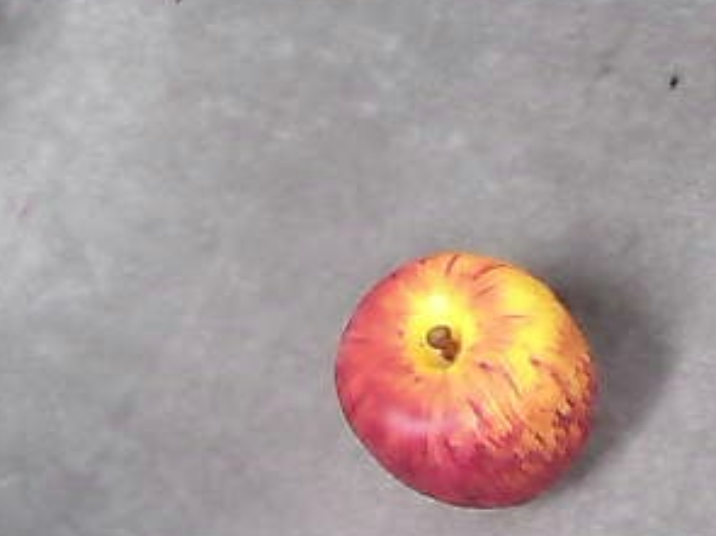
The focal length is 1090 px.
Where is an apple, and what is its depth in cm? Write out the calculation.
Position in the image: (464, 360)
Opposite edges: (375, 286), (562, 473)
Span in the image = √((562 − 375)² + (473 − 286)²) = 264 px
Actual span ≈ 7.6 cm
Depth = focal length × actual span ÷ span in the image = 1090 × 7.6 ÷ 264 = 31.4 cm
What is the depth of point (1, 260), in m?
0.458
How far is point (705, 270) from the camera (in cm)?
34.5
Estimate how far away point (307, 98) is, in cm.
42.3
